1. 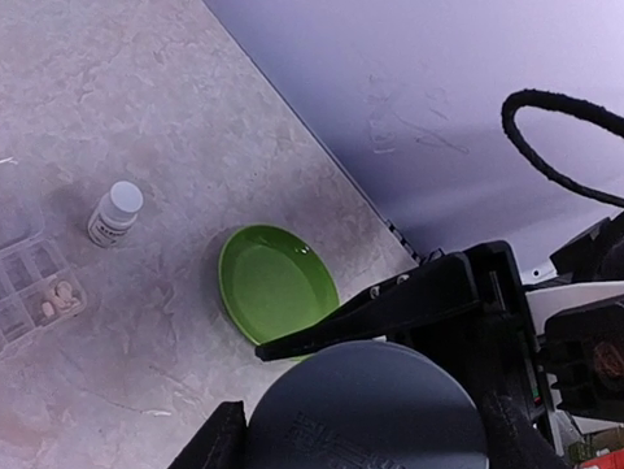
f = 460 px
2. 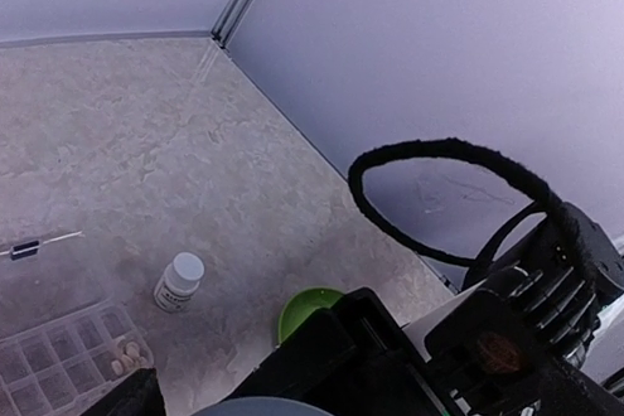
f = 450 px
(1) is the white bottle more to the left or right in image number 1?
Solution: left
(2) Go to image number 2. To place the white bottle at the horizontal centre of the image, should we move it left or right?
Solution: right
